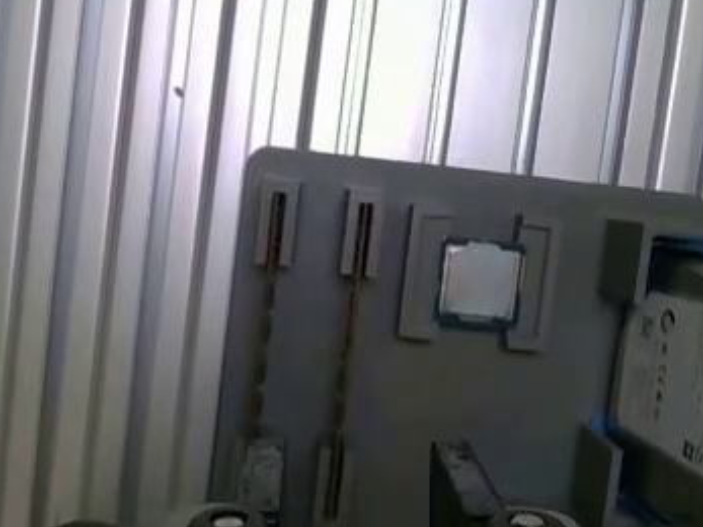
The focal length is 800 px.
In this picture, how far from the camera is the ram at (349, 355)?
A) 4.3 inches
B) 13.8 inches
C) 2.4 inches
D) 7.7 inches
B) 13.8 inches

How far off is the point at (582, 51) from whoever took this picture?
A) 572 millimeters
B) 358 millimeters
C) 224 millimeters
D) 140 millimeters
B) 358 millimeters

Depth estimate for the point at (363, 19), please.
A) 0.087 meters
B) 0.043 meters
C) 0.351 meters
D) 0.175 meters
C) 0.351 meters

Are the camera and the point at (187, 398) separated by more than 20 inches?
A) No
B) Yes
A) No

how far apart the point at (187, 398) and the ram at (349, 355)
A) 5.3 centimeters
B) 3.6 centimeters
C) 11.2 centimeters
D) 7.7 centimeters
D) 7.7 centimeters

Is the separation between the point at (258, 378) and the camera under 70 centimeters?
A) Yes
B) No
A) Yes

